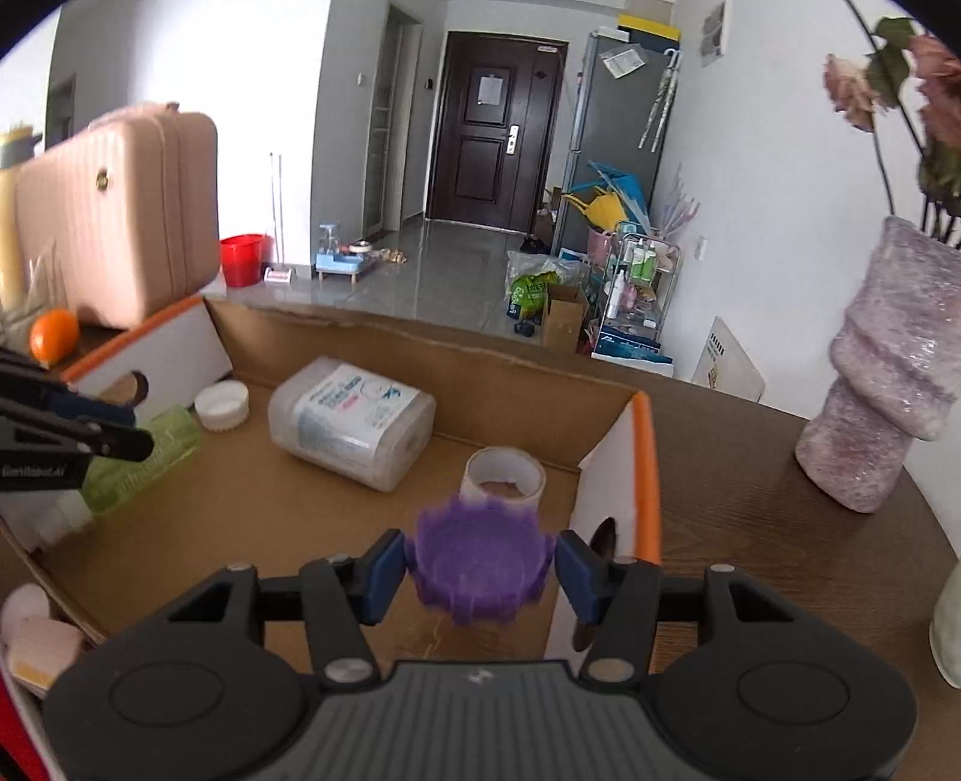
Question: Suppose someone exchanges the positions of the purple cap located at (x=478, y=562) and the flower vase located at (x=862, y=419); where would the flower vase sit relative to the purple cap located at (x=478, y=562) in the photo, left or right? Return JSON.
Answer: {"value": "left"}

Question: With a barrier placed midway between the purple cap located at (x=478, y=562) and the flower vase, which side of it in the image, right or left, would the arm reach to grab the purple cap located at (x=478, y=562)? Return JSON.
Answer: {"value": "left"}

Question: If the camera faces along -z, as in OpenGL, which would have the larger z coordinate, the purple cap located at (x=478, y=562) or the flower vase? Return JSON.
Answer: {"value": "the purple cap"}

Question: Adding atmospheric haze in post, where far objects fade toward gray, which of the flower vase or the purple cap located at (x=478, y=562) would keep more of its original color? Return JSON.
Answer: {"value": "the purple cap"}

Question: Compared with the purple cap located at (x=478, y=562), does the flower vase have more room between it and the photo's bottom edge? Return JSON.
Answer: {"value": "yes"}

